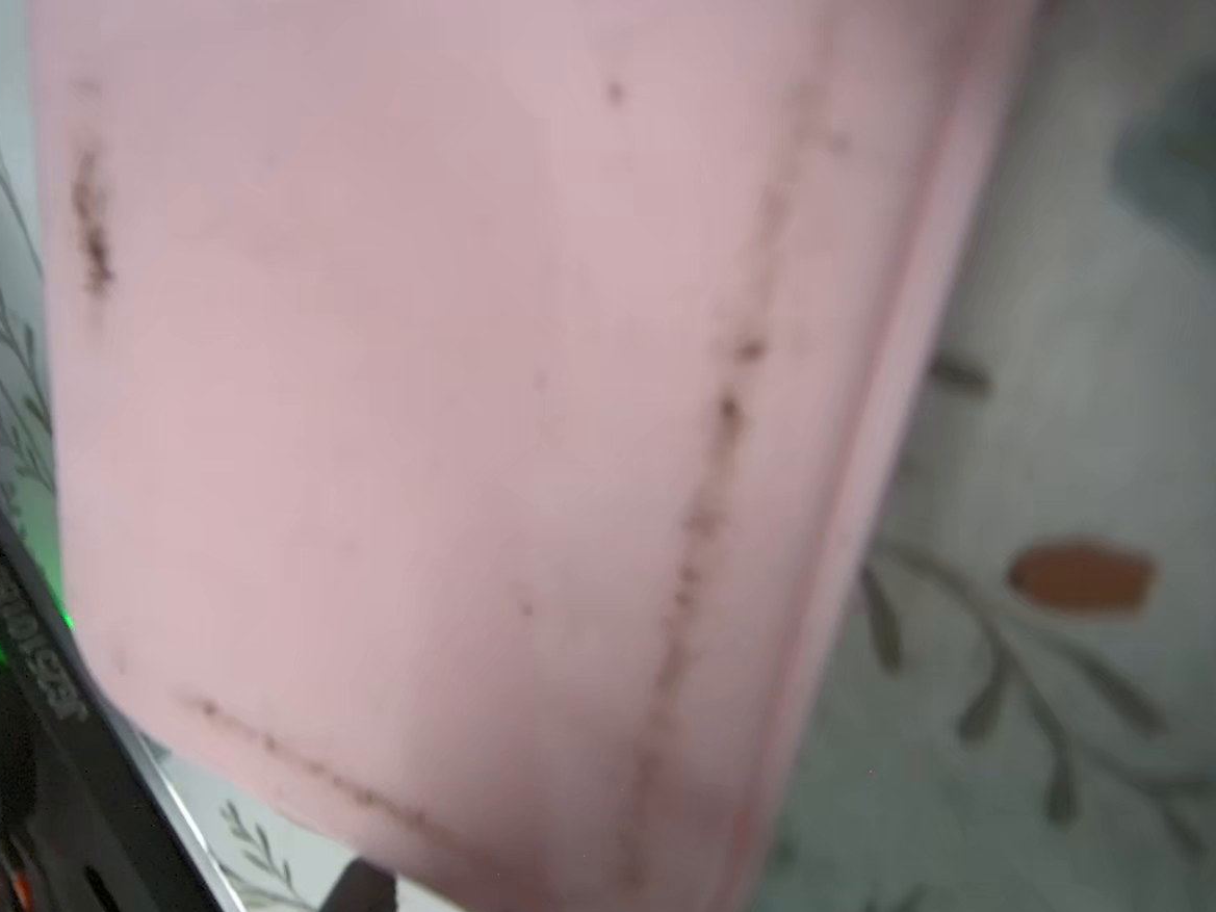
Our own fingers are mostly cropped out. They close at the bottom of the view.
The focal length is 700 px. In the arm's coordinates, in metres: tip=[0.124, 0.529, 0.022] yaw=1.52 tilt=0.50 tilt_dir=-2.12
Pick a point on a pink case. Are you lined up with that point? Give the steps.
Pink case: pixel (516, 176)
Going straight down, the gripper lands at: (535, 852)
Error right in the image ≈ 0.010 m (measured parallel to the ground, though from here the point appears left of the landing spot)
Error up in the image ≈ 0.082 m
Image right, in the arm's axes = (cos(yaw), sin(yaw)) = (cos(1.52), sin(1.52)) = (0.051, 0.999)
Image up, in the arm's axes = (-sin(yaw), cos(yaw)) = (-0.999, 0.051)
Move = error right * image right + error up * image up = 0.010 * (0.051, 0.999) + 0.082 * (-0.999, 0.051) = (-0.081, 0.014) m
New position = tip + move = (0.124, 0.529) + (-0.081, 0.014) = (0.043, 0.543) m
Length of the move = sqrt((-0.081)^2 + 0.014^2) = 0.082 m
Lined up (within 0.02 m)? 0.082 >= 0.02, so no
